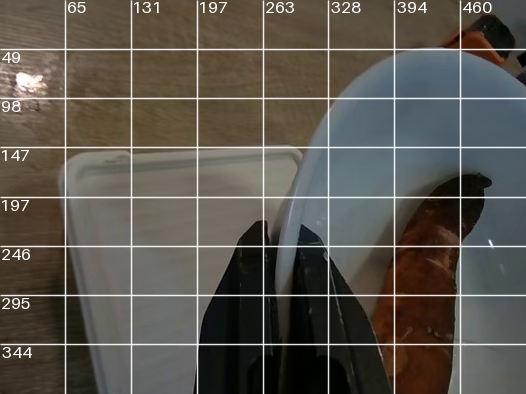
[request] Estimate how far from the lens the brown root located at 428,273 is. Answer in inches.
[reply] 4.9 inches
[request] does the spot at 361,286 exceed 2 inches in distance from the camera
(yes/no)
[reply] yes
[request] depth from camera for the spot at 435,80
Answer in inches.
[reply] 4.8 inches
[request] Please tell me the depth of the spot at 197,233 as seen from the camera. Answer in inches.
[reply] 8.6 inches
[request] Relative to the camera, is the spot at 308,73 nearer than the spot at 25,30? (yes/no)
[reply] no
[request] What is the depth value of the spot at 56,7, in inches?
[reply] 9.3 inches
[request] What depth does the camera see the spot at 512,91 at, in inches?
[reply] 5.3 inches
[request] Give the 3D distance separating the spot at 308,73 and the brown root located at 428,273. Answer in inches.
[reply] 10.4 inches
